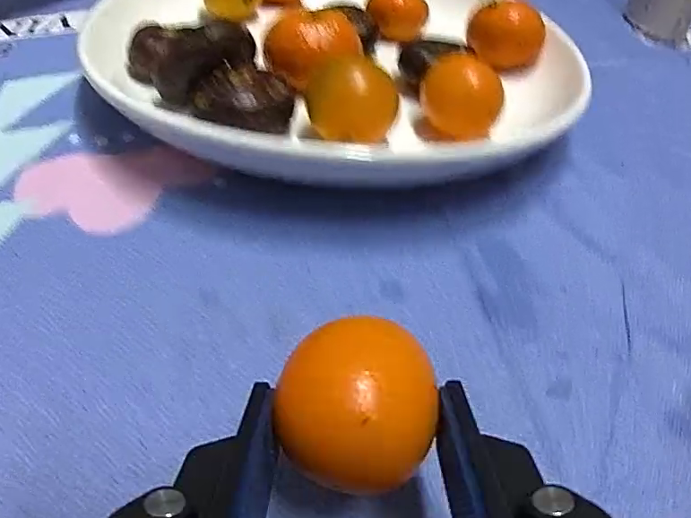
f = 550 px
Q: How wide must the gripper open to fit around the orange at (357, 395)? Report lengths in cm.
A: 3.4 centimetres
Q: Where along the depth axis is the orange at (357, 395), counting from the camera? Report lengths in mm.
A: 103 millimetres
